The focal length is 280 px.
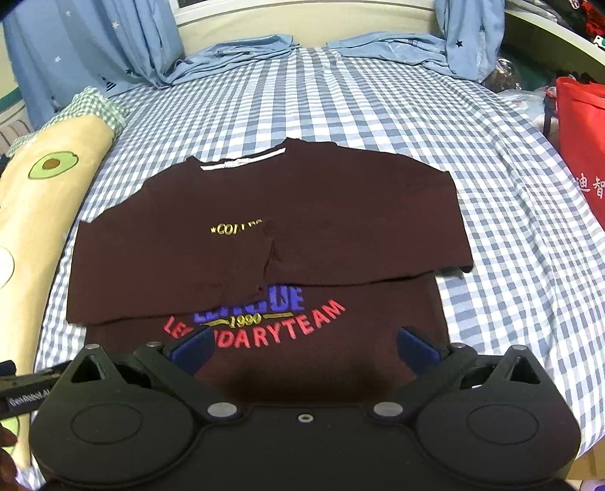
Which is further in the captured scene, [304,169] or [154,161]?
[154,161]

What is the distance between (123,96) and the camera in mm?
919

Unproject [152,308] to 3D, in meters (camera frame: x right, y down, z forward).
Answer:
(-0.213, 0.066, 0.347)

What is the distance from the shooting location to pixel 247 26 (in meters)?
0.868

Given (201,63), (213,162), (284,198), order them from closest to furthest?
(284,198), (213,162), (201,63)

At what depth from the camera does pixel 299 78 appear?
758 mm

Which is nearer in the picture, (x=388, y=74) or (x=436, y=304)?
(x=436, y=304)

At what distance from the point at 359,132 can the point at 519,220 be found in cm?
37.5

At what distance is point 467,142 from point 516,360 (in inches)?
24.89

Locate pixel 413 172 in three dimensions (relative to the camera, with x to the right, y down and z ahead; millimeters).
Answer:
(184, -153, 446)

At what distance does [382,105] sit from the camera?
2.052 feet

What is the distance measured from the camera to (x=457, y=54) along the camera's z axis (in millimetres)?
748

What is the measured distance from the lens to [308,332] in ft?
1.042

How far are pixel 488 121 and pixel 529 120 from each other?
7.82 inches

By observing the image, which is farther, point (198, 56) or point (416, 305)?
point (198, 56)

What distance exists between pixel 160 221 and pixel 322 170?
11.84 inches

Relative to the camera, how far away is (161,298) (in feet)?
1.168

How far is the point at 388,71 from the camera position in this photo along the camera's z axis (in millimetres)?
771

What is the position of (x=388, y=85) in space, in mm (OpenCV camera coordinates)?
(246, -525, 703)

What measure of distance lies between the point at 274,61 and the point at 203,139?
0.573m

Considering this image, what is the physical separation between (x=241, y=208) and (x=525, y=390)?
0.447 meters

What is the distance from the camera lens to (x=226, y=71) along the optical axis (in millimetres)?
873

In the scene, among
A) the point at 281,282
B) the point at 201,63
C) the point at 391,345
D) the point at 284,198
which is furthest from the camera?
the point at 201,63
